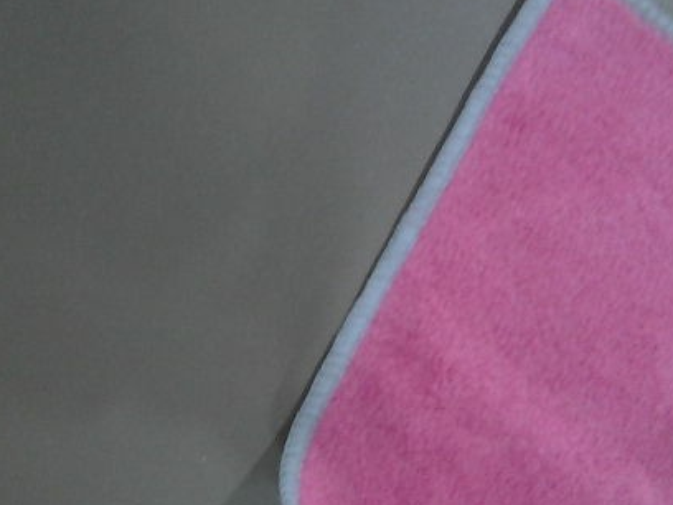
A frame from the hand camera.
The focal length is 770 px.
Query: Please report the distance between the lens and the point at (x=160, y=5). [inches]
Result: Depth: 7.8 inches.
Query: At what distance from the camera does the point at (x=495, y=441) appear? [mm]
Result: That's 215 millimeters.
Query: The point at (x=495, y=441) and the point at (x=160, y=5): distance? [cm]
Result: roughly 14.8 centimeters
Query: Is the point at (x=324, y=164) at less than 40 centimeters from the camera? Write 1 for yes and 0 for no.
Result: 1
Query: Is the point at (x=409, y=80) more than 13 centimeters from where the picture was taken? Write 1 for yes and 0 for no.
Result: 1
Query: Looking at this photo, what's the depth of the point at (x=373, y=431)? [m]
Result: It's about 0.210 meters away.
